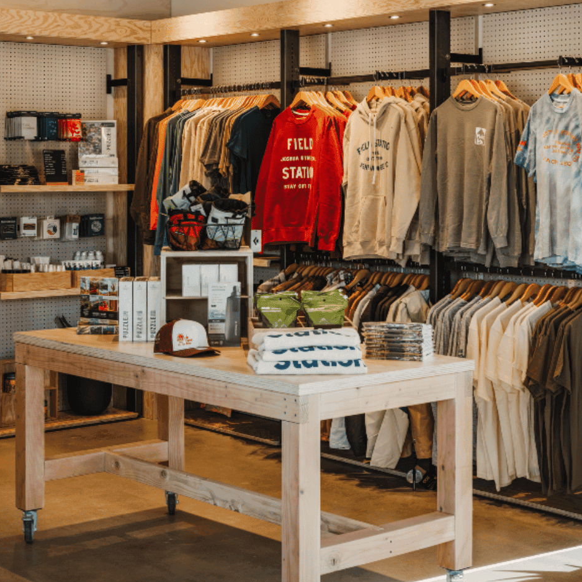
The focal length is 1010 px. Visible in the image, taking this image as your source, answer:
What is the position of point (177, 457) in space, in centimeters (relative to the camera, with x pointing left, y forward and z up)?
(57, 507, -84)

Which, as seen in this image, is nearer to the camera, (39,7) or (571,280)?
(571,280)

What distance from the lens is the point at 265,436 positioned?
6660 millimetres

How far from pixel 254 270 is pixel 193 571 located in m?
3.38

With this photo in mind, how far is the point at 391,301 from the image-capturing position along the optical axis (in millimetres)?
5743

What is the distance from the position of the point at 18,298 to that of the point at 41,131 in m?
1.17

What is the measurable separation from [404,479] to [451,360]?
76.6 inches

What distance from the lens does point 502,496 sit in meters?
5.31

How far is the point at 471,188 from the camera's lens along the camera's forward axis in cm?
530

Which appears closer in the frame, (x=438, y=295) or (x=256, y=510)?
(x=256, y=510)

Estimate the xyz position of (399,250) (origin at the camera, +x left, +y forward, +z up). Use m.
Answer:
(-0.61, 5.67, 0.23)

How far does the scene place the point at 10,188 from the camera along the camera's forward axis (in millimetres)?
6729

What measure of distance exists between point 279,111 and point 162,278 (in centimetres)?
267

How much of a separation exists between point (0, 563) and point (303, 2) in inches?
145

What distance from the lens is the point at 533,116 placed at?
16.7 feet

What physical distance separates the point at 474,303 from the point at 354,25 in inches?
79.7

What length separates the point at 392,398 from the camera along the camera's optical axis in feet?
12.1

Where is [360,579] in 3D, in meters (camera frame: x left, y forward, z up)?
(-0.29, 4.23, -1.21)

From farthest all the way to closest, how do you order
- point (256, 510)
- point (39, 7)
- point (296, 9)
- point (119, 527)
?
point (39, 7), point (296, 9), point (119, 527), point (256, 510)

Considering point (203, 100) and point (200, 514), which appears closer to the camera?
point (200, 514)

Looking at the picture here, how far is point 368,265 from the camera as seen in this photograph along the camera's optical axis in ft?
20.9

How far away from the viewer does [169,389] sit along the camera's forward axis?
398cm

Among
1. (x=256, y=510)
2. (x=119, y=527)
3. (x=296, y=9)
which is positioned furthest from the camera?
(x=296, y=9)
